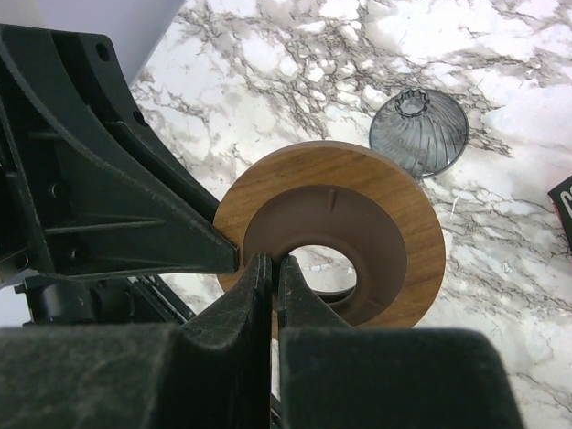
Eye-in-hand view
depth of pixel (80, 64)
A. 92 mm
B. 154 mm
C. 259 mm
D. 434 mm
B.
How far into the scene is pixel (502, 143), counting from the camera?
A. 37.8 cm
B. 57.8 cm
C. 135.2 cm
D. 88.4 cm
A.
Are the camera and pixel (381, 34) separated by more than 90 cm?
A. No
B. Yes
A.
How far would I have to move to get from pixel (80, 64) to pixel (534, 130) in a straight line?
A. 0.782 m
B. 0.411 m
B.
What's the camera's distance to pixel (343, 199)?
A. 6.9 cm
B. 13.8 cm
B.
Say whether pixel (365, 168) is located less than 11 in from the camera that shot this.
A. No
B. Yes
B.
